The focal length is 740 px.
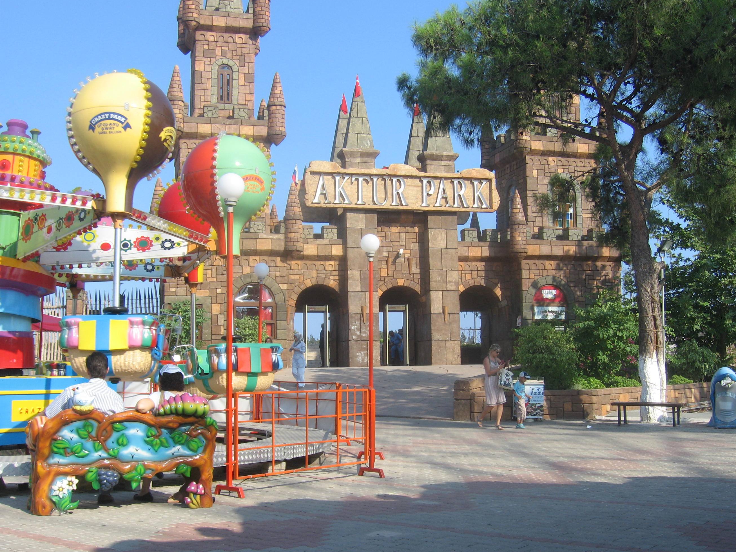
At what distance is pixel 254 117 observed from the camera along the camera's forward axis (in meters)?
25.9

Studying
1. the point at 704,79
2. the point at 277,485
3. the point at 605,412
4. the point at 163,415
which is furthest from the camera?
the point at 605,412

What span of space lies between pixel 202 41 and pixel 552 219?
13421mm

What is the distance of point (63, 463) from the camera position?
20.7ft

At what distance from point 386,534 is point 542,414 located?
1034 centimetres

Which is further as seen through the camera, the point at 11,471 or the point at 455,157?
the point at 455,157

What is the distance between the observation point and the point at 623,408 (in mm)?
15163

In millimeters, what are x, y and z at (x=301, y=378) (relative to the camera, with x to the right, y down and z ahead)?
(-1657, 2559, 18565)

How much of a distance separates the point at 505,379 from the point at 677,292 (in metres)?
11.6

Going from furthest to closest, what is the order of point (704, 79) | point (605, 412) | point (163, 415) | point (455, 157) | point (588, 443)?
1. point (455, 157)
2. point (605, 412)
3. point (704, 79)
4. point (588, 443)
5. point (163, 415)

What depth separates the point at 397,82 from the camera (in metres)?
17.9

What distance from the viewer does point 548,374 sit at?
16612mm

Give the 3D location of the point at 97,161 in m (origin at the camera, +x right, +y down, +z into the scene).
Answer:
(-3.15, -1.33, 8.78)

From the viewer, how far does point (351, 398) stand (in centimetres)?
1388

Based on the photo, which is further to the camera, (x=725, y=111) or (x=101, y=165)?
(x=725, y=111)

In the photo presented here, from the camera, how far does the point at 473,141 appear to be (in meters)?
16.9

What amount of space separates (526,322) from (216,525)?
2107cm

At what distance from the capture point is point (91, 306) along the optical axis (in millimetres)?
24331

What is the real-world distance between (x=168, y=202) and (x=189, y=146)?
1363 centimetres

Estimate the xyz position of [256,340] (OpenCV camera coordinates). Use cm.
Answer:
(-351, 202, 2355)

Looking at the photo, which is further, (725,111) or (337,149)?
(337,149)

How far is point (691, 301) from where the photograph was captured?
21.8 metres

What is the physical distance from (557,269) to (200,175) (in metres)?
19.0
